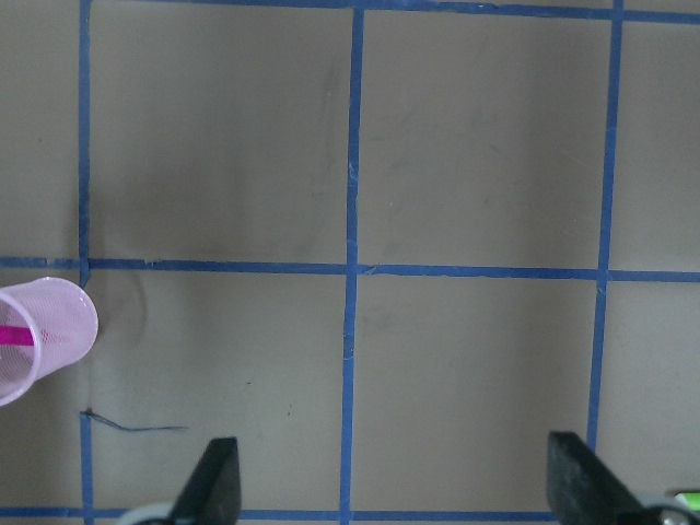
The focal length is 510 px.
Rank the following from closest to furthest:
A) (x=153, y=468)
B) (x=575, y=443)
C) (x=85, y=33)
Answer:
(x=575, y=443) → (x=85, y=33) → (x=153, y=468)

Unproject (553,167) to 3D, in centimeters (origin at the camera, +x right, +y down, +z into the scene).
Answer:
(18.7, -8.8, 47.1)

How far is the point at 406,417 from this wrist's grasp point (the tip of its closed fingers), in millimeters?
341

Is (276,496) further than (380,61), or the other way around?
(276,496)

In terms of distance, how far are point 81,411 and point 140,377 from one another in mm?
65

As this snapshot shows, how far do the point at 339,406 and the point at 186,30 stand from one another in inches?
14.62

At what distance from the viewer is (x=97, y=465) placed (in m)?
0.483

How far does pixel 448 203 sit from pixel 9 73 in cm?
41.4

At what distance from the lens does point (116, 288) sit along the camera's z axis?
470 mm

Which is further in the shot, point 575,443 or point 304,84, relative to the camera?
point 304,84

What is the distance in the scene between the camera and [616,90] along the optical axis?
46.7 centimetres

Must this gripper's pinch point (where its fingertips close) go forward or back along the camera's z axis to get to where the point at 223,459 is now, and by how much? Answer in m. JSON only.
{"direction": "back", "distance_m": 0.030}

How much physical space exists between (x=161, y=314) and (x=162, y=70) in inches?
8.71

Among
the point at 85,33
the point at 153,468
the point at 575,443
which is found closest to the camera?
the point at 575,443

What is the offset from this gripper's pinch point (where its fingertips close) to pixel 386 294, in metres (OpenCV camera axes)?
(0.020, -0.027, 0.317)

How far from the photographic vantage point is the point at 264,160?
464 mm

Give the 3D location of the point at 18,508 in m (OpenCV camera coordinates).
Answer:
(-0.321, 0.236, 0.484)

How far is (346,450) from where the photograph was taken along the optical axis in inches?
19.21

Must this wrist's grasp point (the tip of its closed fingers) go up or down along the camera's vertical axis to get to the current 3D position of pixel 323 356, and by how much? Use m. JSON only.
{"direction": "down", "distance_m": 0.031}

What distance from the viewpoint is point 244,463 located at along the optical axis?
19.15 inches

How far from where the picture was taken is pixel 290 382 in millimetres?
481

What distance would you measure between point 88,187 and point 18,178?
64 millimetres

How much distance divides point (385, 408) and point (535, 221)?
226mm

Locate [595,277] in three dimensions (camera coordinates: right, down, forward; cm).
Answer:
(23.0, 1.4, 48.0)

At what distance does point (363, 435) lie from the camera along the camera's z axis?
0.487m

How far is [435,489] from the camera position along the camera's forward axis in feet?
1.618
